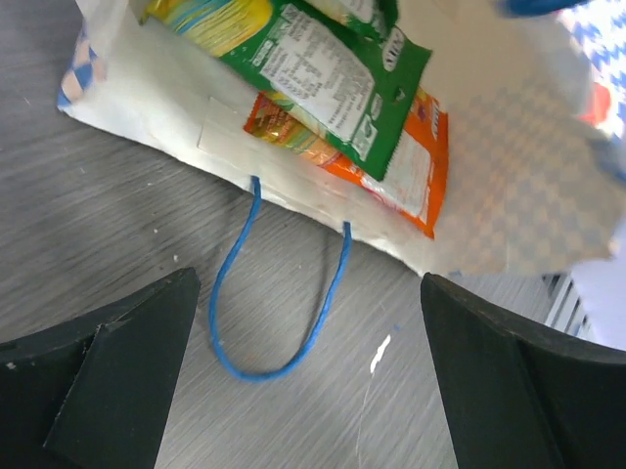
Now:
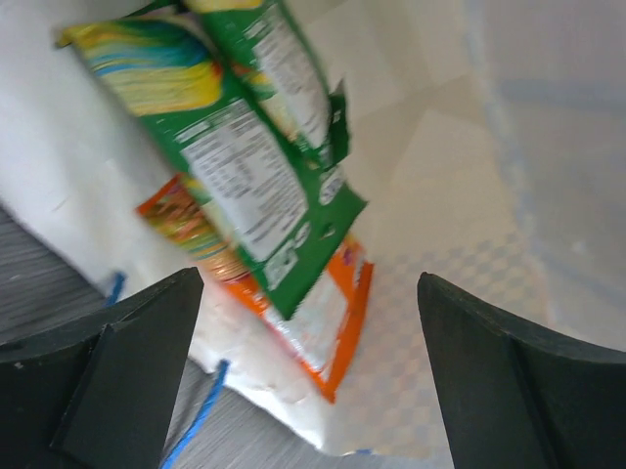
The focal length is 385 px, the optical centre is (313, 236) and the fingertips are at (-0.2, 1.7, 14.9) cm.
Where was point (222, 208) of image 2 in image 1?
[304, 109]
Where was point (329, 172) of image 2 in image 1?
[385, 40]
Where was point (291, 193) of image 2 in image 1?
[357, 73]
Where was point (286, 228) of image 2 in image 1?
[360, 106]
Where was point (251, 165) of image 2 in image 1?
[317, 62]
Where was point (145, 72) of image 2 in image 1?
[210, 18]
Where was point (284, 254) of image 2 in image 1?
[365, 128]
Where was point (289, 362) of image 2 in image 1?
[391, 213]
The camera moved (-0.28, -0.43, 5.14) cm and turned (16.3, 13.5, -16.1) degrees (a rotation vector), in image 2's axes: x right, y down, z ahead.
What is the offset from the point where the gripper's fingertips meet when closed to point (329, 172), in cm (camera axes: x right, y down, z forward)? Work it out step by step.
In image 1: (385, 40)
Lens distortion: small
With the camera's turn undone = (385, 40) rotated by (-16.3, -13.5, 16.1) degrees = (323, 178)
Parallax in x = 323 - 329 = -6 px, too small to triangulate
Estimated depth ≈ 25.9 cm
Right of the camera = (x - centre x) * depth / focal length = (329 - 313) * 25.9 / 385 = 1.1 cm
Down from the camera = (y - centre y) * depth / focal length = (172 - 236) * 25.9 / 385 = -4.3 cm
From the fingertips = (right, down, depth) - fingertips = (1.1, -4.3, 25.9) - (-0.2, 1.7, 14.9) = (1.3, -6.0, 11.0) cm
If I closed now, would that point be between the fingertips? no
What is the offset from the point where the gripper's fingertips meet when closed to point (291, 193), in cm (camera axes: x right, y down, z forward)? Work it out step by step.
In image 1: (357, 73)
Lens distortion: small
With the camera's turn undone = (357, 73) rotated by (-16.3, -13.5, 16.1) degrees = (292, 196)
Parallax in y = 196 - 193 = 3 px, too small to triangulate
Estimated depth ≈ 22.2 cm
Right of the camera = (x - centre x) * depth / focal length = (291 - 313) * 22.2 / 385 = -1.3 cm
Down from the camera = (y - centre y) * depth / focal length = (193 - 236) * 22.2 / 385 = -2.5 cm
From the fingertips = (right, down, depth) - fingertips = (-1.3, -2.5, 22.2) - (-0.2, 1.7, 14.9) = (-1.1, -4.2, 7.3) cm
If I closed now, would that point be between the fingertips? no
